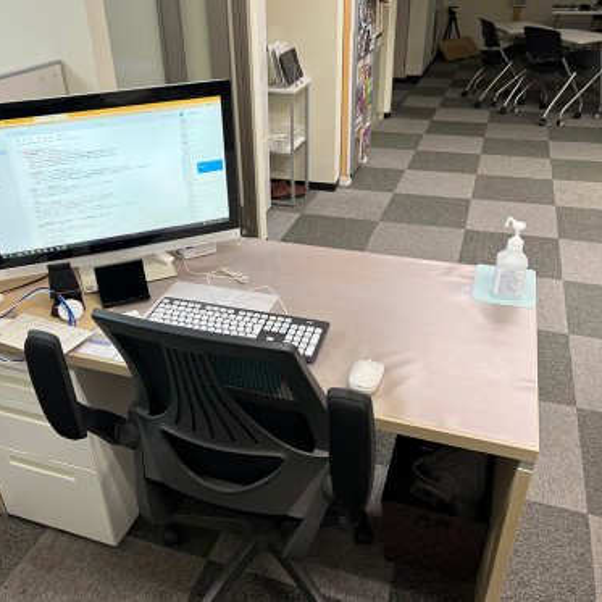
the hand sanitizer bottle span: 0.17 m
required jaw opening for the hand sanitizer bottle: 0.07 m
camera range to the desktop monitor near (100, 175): 1.92 m
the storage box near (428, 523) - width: 0.31 m
